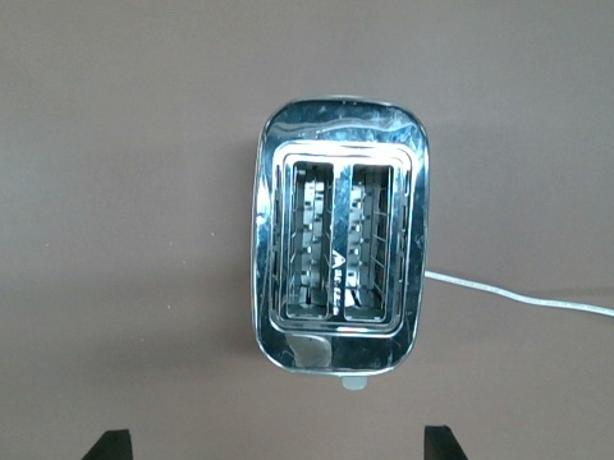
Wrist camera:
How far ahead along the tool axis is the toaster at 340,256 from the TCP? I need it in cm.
approx. 28.7 cm
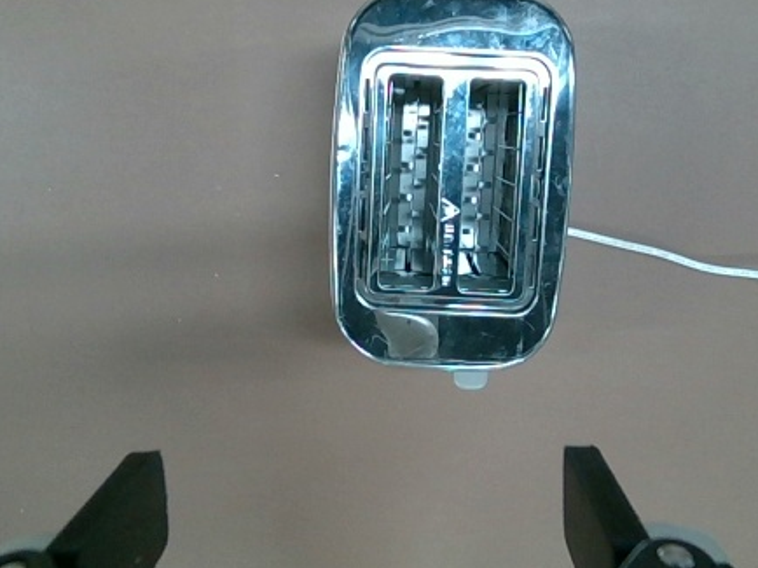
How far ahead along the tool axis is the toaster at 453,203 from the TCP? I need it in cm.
approx. 28.7 cm
